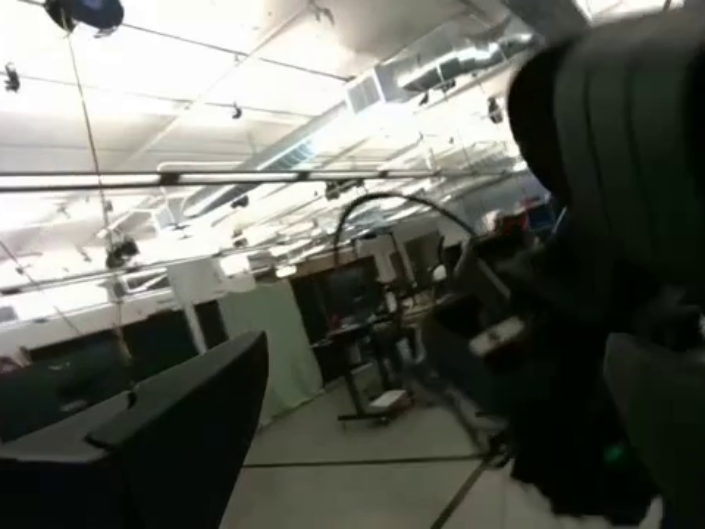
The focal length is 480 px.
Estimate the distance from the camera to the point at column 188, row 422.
About 7.5 cm

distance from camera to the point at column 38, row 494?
About 4.9 cm

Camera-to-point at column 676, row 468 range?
About 7.9 cm

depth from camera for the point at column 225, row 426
About 8.7 cm

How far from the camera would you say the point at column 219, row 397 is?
About 8.5 cm

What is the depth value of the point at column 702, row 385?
About 7.3 cm

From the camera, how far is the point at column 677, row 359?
About 8.3 cm

